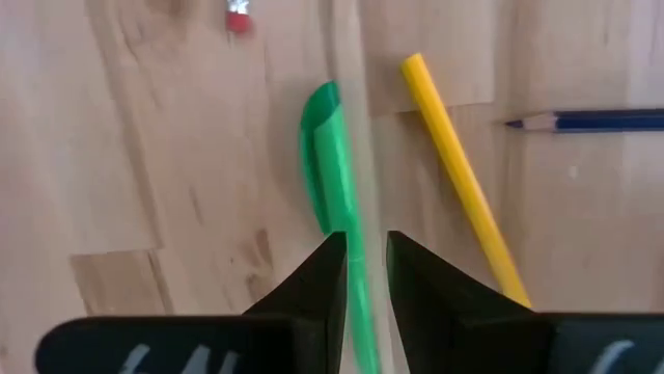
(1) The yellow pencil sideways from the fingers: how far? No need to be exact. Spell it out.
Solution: Right by fifteen millimetres.
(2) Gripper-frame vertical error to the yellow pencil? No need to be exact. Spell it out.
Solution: Up by fifty-two millimetres.
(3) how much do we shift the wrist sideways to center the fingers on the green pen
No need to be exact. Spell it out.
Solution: Left by fifteen millimetres.
